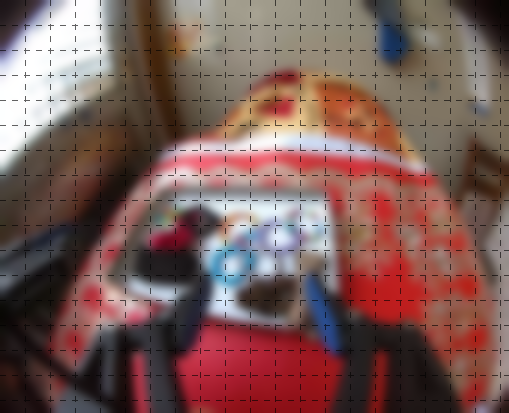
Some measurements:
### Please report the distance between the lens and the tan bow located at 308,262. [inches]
9 inches

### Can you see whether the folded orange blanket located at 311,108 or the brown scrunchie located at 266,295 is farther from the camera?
the folded orange blanket

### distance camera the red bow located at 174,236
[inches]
11 inches

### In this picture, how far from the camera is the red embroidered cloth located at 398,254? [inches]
10 inches

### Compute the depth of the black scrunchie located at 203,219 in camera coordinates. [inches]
14 inches

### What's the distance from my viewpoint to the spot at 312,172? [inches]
14 inches

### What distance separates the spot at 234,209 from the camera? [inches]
14 inches

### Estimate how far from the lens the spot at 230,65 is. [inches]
20 inches

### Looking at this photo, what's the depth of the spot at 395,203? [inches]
12 inches

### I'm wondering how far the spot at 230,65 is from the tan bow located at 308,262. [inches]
27 inches

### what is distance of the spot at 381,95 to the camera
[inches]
18 inches

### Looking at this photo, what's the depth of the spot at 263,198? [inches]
14 inches

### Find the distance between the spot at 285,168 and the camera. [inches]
14 inches

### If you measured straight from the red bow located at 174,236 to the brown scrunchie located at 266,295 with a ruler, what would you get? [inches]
7 inches

